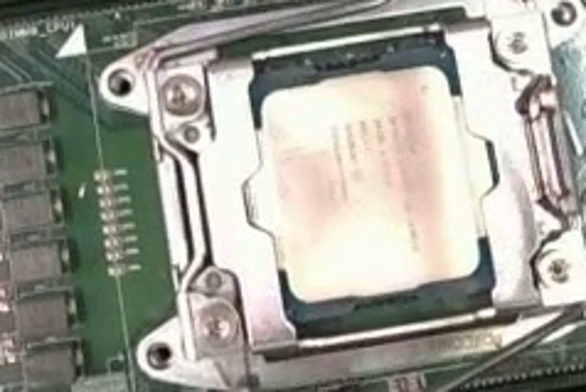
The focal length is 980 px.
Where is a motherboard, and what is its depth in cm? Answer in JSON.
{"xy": [50, 134], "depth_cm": 20.3}
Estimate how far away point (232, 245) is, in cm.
19.5
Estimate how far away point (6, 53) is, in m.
0.20
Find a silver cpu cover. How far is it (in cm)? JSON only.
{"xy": [360, 151], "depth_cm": 19.5}
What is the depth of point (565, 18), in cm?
20.7
